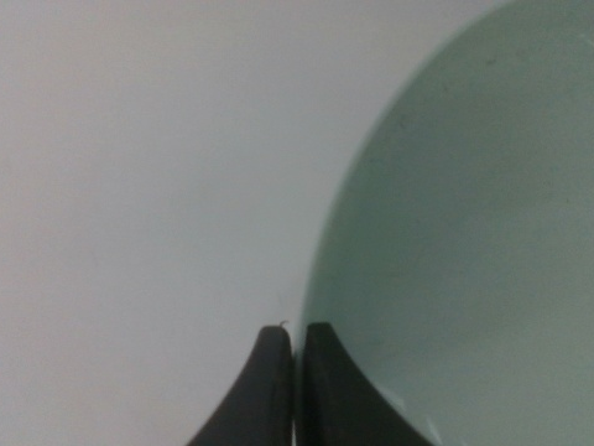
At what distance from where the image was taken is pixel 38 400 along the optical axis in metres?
0.288

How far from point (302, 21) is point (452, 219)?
24.6 cm

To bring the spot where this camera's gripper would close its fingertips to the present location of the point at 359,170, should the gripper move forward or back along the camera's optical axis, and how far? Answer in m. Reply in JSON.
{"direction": "forward", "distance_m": 0.031}

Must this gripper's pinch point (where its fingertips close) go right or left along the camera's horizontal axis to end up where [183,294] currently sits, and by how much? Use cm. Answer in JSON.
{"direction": "left", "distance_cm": 6.5}

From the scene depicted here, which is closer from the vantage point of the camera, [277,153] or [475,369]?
[475,369]

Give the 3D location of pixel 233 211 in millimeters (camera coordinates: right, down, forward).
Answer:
(-38, -7, 329)

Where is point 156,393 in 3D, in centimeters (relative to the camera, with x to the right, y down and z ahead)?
(-7.6, 9.2, 30.0)

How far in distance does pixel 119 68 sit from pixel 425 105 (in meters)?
0.235

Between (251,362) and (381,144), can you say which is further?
(381,144)

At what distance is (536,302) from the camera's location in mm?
167

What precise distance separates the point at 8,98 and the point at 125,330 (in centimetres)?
14.8

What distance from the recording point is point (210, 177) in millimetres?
331

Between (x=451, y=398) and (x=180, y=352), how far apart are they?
7.25 inches

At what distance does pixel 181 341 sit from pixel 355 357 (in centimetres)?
17.9

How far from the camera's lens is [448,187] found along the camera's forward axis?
0.157m

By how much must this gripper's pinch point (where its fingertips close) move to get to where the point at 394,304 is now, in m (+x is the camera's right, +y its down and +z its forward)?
(0.025, -0.007, 0.035)

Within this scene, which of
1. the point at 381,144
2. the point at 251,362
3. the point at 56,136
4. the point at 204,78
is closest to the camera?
the point at 251,362

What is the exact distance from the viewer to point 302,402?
0.358ft

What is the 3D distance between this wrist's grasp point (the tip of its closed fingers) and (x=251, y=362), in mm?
24

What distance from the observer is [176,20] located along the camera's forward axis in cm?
34.6

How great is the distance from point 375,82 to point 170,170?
0.472ft

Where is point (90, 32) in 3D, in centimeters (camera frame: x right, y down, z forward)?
(-12.3, -11.4, 33.5)

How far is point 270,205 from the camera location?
0.334m

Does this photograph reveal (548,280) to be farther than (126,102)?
No

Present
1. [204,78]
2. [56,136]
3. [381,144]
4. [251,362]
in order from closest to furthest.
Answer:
1. [251,362]
2. [381,144]
3. [56,136]
4. [204,78]

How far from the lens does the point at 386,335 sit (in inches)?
6.03

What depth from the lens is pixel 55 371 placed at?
29.3cm
